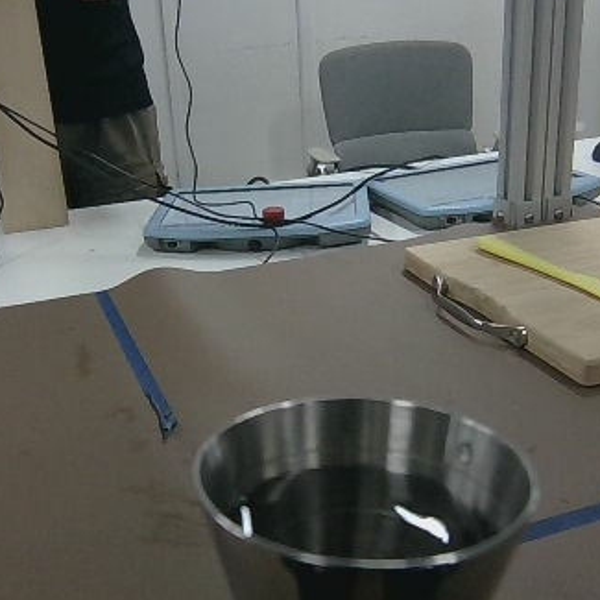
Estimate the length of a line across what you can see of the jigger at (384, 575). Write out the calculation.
Actual span: about 6.0 cm
Opposite edges: (226, 575), (501, 575)
Span in pixels = 501 - 226 = 275 px
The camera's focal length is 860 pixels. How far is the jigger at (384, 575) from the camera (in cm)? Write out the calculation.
Distance from the camera = focal length * actual span / span in pixels = 860 * 6.0 / 275 = 18.8 cm
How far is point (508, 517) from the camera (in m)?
0.19
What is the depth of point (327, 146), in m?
2.77
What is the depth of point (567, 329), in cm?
52.9
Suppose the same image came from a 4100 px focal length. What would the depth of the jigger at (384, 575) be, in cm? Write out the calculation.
Distance from the camera = focal length * actual span / span in pixels = 4100 * 6.0 / 275 = 89.5 cm
